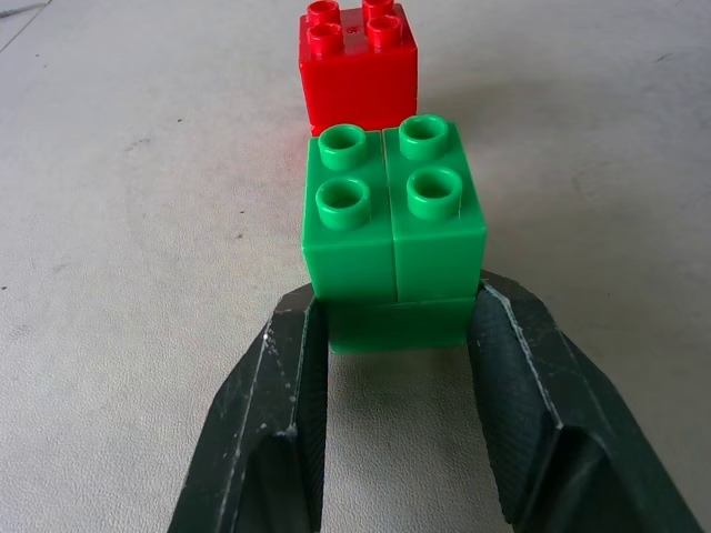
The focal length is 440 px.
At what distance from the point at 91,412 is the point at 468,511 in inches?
3.40

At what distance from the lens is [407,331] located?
0.090m

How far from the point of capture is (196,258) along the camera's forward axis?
0.424ft

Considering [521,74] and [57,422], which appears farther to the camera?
[521,74]

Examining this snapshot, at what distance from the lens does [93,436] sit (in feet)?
0.321

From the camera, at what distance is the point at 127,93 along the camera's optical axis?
0.199 m

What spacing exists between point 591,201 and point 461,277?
0.069 metres

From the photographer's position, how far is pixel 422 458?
86 millimetres

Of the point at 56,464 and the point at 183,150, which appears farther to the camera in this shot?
the point at 183,150

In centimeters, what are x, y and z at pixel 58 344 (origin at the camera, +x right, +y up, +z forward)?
(-7.9, -2.0, 11.5)

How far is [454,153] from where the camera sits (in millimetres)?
90

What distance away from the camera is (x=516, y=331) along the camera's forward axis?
7.1cm

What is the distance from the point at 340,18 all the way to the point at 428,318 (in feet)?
0.329

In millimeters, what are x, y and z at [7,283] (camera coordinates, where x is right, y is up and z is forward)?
(-105, -5, 130)

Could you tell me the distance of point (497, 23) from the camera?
20.3cm

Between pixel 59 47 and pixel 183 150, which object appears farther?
pixel 59 47

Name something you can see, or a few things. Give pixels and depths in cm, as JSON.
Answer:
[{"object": "green cube", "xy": [386, 228], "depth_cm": 7.9}]

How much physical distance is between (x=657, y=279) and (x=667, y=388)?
32 millimetres
